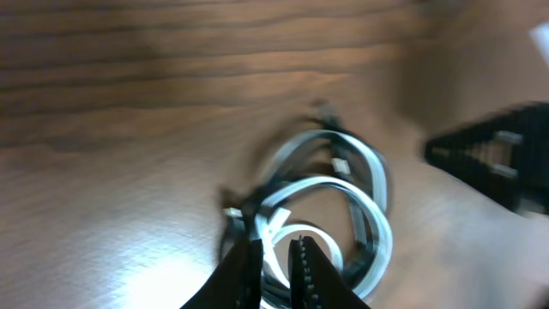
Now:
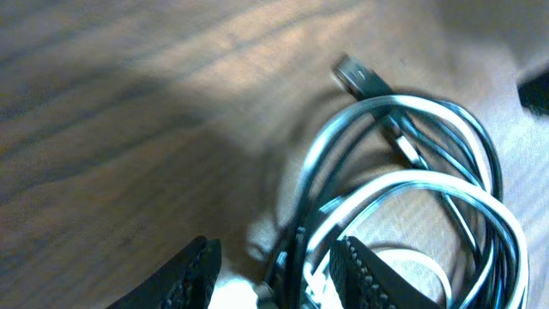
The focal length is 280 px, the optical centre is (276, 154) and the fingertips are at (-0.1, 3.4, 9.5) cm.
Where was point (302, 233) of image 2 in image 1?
[263, 192]
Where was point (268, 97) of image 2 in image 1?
[270, 107]
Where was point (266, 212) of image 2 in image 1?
[246, 175]
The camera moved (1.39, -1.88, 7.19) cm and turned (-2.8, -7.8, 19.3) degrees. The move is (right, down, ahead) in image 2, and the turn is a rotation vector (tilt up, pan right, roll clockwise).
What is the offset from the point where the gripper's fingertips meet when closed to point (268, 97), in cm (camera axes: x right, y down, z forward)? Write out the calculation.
In image 1: (270, 107)
Lens distortion: small
Corrected for the turn = (270, 107) rotated by (2.8, 7.8, -19.3) degrees = (290, 91)
Disparity in x = 290 - 268 = 22 px
Pixels from centre = 290 - 276 = 14 px
Depth = (focal length * move right - pixels from centre * move ahead) / disparity = (280 * 1.39 - 14 * 7.19) / 22 = (389.2 - 100.66) / 22 = 288.54 / 22 = 13.1 cm
Right of the camera = (x - centre x) * depth / focal length = (268 - 276) * 13.1 / 280 = -0.4 cm
Down from the camera = (y - centre y) * depth / focal length = (97 - 154) * 13.1 / 280 = -2.7 cm
From the fingertips = (right, down, depth) - fingertips = (-0.4, -2.7, 13.1) - (-0.1, 3.4, 9.5) = (-0.3, -6.1, 3.6) cm
Between the fingers? no
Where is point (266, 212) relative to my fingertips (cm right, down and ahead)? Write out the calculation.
In image 1: (246, 175)
Lens distortion: small
Corrected for the turn = (246, 175) rotated by (2.8, 7.8, -19.3) degrees = (290, 164)
Disparity in y = 164 - 212 = -48 px
Pixels from centre = 164 - 154 = 10 px
Depth = (focal length * move down - pixels from centre * move ahead) / disparity = (280 * (-1.88) - 10 * 7.19) / (-48) = (-526.4 - 71.9) / (-48) = -598.3 / (-48) = 12.5 cm
Right of the camera = (x - centre x) * depth / focal length = (266 - 276) * 12.5 / 280 = -0.4 cm
Down from the camera = (y - centre y) * depth / focal length = (212 - 154) * 12.5 / 280 = 2.6 cm
From the fingertips = (right, down, depth) - fingertips = (-0.4, 2.6, 12.5) - (-0.1, 3.4, 9.5) = (-0.3, -0.8, 3.0) cm
Between the fingers? no
